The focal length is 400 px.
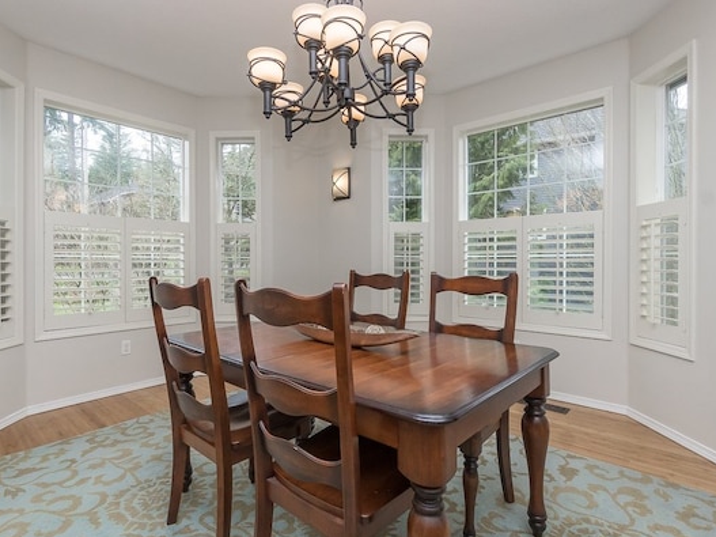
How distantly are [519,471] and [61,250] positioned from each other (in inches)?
139

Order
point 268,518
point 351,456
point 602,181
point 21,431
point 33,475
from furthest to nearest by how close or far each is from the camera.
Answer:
point 602,181 > point 21,431 > point 33,475 > point 268,518 > point 351,456

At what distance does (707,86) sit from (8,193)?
4.62 metres

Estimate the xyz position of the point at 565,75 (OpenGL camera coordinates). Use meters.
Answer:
(1.65, 1.54, -3.31)

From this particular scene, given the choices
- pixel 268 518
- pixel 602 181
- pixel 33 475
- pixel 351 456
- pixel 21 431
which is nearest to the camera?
pixel 351 456

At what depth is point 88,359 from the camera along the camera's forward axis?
3.20 metres

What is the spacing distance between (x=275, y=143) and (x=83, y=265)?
2052 millimetres

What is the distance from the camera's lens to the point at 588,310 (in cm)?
323

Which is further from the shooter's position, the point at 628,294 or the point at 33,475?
the point at 628,294

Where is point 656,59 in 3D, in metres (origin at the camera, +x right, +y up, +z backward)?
(2.01, 1.41, -2.84)

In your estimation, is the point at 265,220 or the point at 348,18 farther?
the point at 265,220

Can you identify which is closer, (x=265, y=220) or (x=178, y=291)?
(x=178, y=291)

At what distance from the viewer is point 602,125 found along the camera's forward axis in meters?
3.23

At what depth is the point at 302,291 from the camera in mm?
4243

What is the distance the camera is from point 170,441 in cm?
250

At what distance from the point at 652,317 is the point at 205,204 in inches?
149

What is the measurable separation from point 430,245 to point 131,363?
9.58ft

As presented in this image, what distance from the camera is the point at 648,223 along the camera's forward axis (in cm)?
291

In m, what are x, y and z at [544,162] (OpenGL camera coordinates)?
(1.56, 0.89, -3.49)

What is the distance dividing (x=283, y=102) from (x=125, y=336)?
2549mm

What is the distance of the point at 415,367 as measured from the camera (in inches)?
57.5

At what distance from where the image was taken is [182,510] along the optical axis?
71.7 inches

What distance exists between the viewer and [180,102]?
3.78 meters
